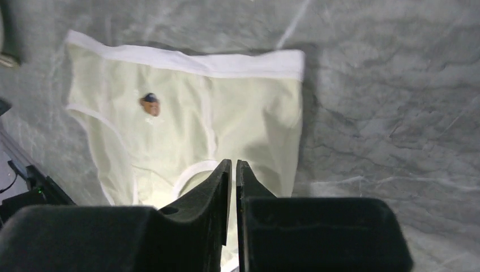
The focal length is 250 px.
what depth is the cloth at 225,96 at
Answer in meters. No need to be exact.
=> 0.17 m.
